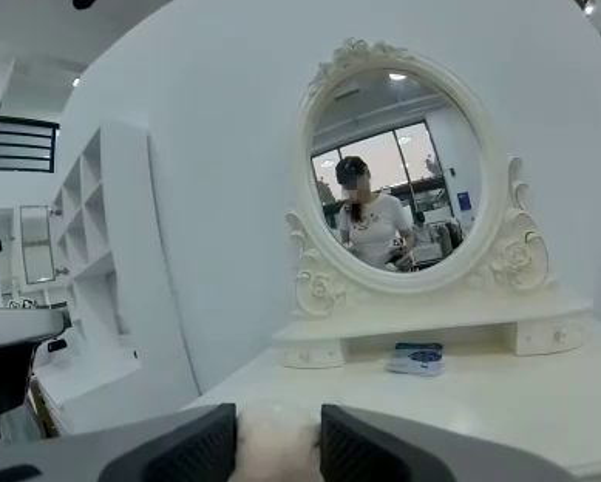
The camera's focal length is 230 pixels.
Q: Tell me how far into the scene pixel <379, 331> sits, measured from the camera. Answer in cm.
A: 47.1 cm
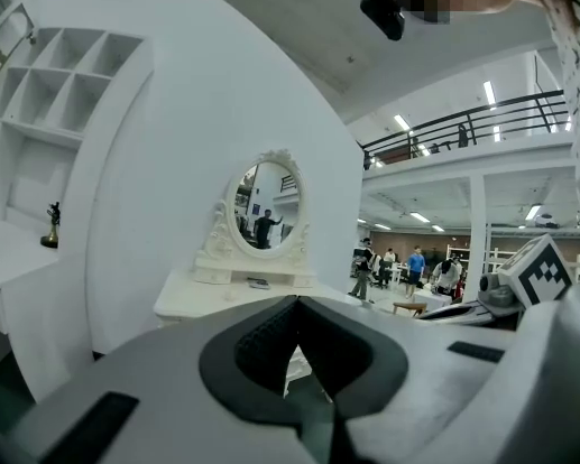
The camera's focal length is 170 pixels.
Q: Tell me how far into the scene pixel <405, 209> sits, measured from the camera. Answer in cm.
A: 475.3 cm
